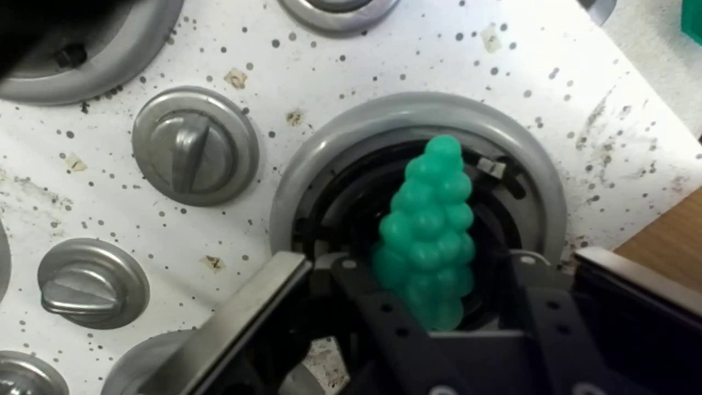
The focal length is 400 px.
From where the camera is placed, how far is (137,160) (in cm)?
17.7

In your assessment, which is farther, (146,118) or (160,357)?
(160,357)

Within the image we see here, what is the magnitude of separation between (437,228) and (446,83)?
6.4 cm

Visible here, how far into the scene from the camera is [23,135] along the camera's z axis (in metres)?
0.18

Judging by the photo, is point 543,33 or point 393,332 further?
point 543,33

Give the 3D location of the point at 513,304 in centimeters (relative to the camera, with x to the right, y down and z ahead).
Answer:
(4.7, 3.1, 11.7)

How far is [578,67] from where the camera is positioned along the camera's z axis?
162 millimetres

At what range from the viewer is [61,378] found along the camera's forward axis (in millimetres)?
236

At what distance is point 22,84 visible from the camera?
162 millimetres

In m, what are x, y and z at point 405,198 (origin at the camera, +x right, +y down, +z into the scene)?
(0.020, 0.000, 0.144)

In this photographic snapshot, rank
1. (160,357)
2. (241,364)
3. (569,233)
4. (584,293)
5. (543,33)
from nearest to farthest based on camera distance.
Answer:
(241,364) → (584,293) → (543,33) → (569,233) → (160,357)

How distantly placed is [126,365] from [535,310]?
0.22m

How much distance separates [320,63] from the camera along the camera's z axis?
16.4 centimetres

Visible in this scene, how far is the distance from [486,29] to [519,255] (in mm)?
89

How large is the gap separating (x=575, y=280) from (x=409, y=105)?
0.09m

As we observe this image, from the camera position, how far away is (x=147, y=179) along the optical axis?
0.18 m

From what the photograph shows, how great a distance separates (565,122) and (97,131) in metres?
0.20

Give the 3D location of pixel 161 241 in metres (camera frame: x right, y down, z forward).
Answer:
(-0.093, 0.021, 0.198)

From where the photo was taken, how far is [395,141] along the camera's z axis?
6.58 inches

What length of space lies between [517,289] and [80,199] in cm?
19.2

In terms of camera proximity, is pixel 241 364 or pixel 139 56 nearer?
pixel 241 364

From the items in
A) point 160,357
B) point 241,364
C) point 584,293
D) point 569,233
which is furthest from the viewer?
point 160,357

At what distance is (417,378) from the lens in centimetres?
7.2
